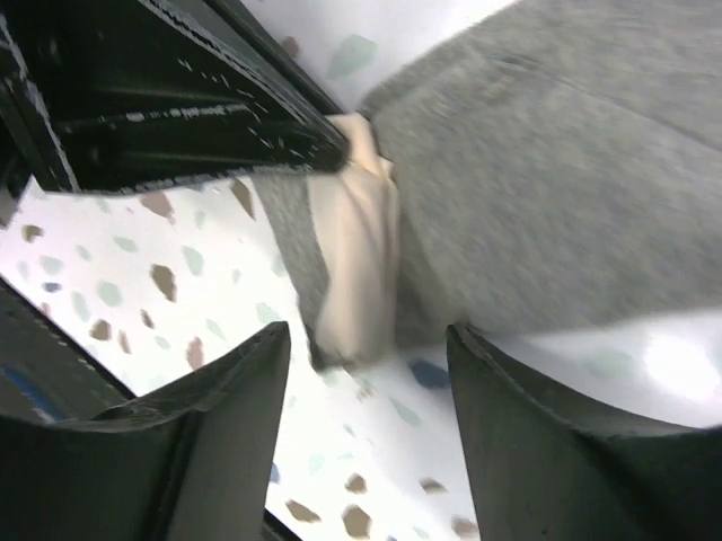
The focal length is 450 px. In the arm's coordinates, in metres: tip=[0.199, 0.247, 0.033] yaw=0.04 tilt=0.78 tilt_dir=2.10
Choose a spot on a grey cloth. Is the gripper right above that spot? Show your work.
Grey cloth: at (553, 140)
Spot straight below the gripper: (365, 330)
Offset right in the picture ≈ 0.053 m
Offset up in the picture ≈ 0.061 m
Picture right, in the arm's axes = (cos(yaw), sin(yaw)) = (cos(0.04), sin(0.04)) = (0.999, 0.040)
Picture up, in the arm's axes = (-sin(yaw), cos(yaw)) = (-0.040, 0.999)
Move = offset right * picture right + offset up * picture up = 0.053 * (0.999, 0.040) + 0.061 * (-0.040, 0.999) = (0.051, 0.063) m
Target = tip + move = (0.199, 0.247) + (0.051, 0.063) = (0.250, 0.310) m
Distance to move = sqrt(0.051^2 + 0.063^2) = 0.081 m
Lined up (within 0.02 m)? 0.081 >= 0.02, so no
